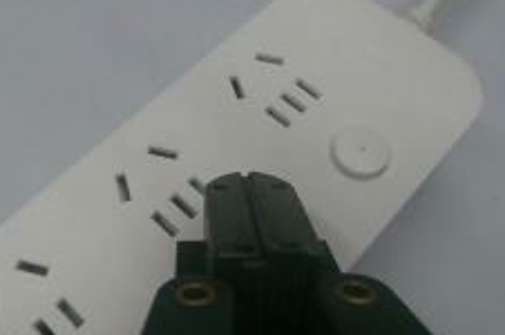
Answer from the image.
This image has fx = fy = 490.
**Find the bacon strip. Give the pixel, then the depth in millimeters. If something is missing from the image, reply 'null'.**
null

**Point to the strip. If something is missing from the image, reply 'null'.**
x=166, y=206

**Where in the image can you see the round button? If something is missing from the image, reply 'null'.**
x=360, y=152

